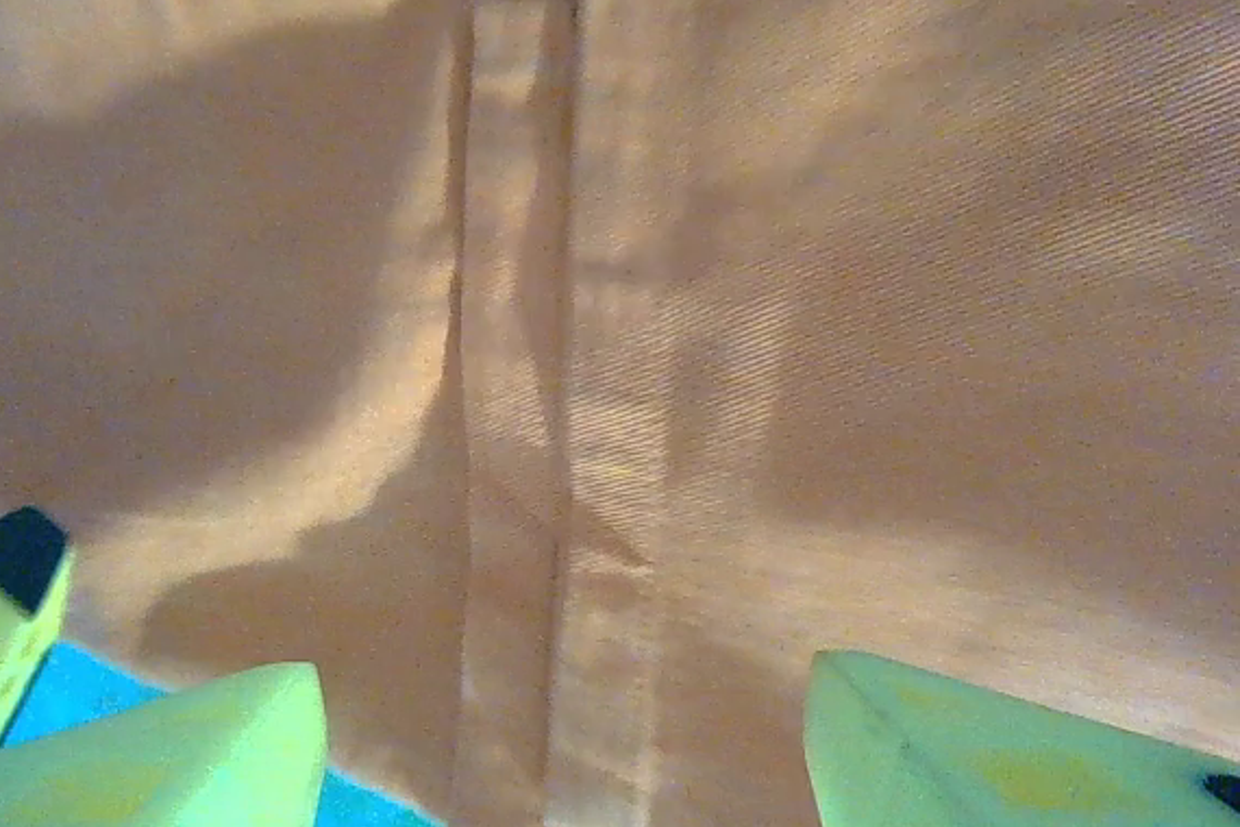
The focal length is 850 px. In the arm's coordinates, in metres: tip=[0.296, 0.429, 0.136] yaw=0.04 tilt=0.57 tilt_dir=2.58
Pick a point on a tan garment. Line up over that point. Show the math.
Tan garment: pixel (536, 290)
Spot straight below the gripper: (799, 461)
Gap right in the image ≈ -0.066 m
Gap up in the image ≈ 0.040 m
Image right, in the arm's axes = (cos(yaw), sin(yaw)) = (cos(0.04), sin(0.04)) = (0.999, 0.040)
Image up, in the arm's axes = (-sin(yaw), cos(yaw)) = (-0.040, 0.999)
Move = gap right · image right + gap up · image up = -0.066 · (0.999, 0.040) + 0.040 · (-0.040, 0.999) = (-0.068, 0.037) m
Goal = tip + move = (0.296, 0.429) + (-0.068, 0.037) = (0.228, 0.466) m
Length of the move = √((-0.068)² + 0.037²) = 0.077 m
Lined up already (within 0.02 m)? 0.077 ≥ 0.02, so no
